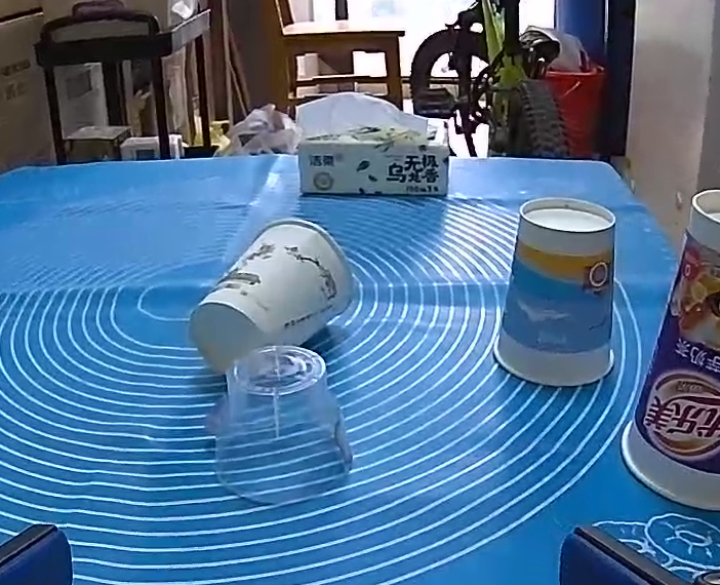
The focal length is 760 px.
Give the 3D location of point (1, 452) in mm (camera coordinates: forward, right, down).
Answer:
(342, -176, 76)

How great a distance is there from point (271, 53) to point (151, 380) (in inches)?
70.44

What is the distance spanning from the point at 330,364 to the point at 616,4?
1.91 meters

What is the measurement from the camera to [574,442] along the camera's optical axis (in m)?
0.34

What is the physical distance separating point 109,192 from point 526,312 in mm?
474

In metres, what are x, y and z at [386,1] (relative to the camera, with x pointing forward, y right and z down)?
(2.984, 0.113, -1.192)

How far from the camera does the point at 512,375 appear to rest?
39.6cm

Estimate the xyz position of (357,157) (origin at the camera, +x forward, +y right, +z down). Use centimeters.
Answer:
(64.5, -0.2, -11.5)

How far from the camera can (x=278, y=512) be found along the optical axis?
304mm

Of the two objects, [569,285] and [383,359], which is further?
[383,359]

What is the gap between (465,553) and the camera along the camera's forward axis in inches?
11.02

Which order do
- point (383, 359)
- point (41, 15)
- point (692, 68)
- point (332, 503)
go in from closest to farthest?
point (332, 503) → point (383, 359) → point (41, 15) → point (692, 68)

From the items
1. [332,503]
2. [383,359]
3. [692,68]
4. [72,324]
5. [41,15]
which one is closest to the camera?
[332,503]

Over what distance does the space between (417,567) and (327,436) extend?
2.98 inches

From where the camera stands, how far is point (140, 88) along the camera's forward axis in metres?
1.47

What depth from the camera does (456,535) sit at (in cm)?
28.9

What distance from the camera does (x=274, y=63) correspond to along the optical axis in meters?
2.06

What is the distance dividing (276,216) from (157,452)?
0.32m

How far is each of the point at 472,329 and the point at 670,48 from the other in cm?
143.0

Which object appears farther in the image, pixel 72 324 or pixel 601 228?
pixel 72 324

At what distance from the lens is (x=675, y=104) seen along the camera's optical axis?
1.56 meters

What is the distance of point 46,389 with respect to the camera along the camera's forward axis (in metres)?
0.39
